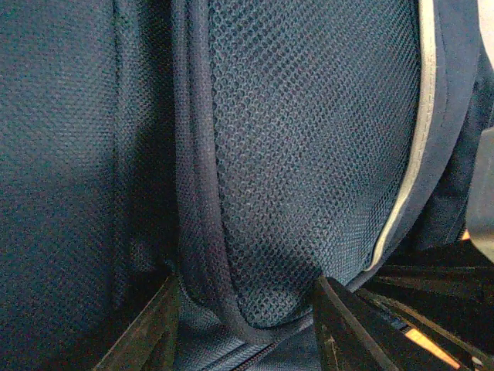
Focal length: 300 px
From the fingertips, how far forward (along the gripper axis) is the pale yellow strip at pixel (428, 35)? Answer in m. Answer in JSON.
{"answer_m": 0.042}

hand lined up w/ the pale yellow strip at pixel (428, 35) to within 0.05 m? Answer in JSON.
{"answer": false}

